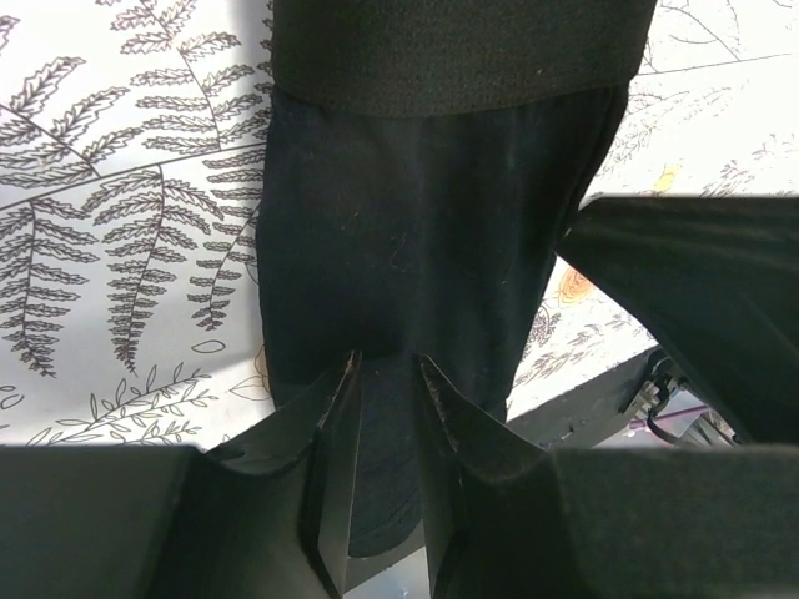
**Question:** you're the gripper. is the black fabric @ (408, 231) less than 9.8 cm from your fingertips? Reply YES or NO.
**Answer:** YES

